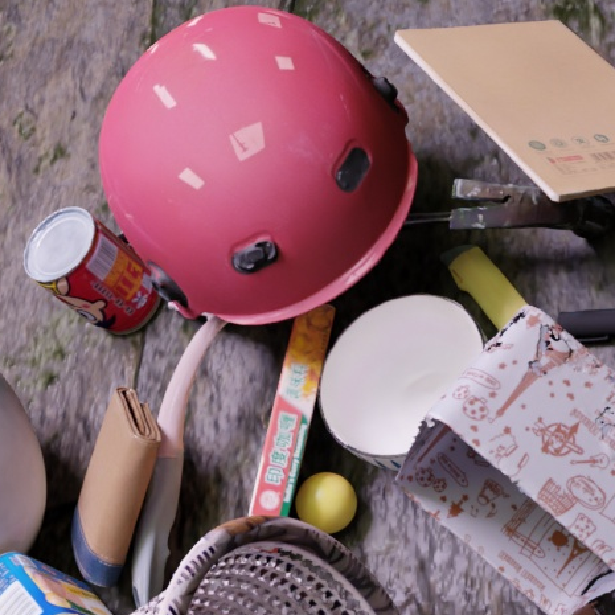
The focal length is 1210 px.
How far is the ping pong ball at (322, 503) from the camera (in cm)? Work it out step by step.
Edge pixels: (294, 503), (358, 503)
True span ≈ 4.2 cm
Span in the image = 358 − 294 = 64 px
Depth = focal length × true span / span in the image = 1210 × 4.2 / 64 = 79.4 cm
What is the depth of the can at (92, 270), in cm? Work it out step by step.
Edge pixels: (37, 226), (152, 318)
True span ≈ 11.6 cm
Span in the image = √((152 − 37)² + (318 − 226)²) = 147 px
Depth = focal length × true span / span in the image = 1210 × 11.6 / 147 = 95.5 cm
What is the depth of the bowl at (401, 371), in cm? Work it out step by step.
Edge pixels: (449, 298), (344, 448)
True span ≈ 11.9 cm
Span in the image = √((449 − 344)² + (448 − 298)²) = 183 px
Depth = focal length × true span / span in the image = 1210 × 11.9 / 183 = 78.7 cm
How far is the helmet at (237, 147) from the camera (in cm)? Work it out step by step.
Edge pixels: (99, 165), (418, 165)
True span ≈ 20.7 cm
Span in the image = 418 − 99 = 319 px
Depth = focal length × true span / span in the image = 1210 × 20.7 / 319 = 78.5 cm
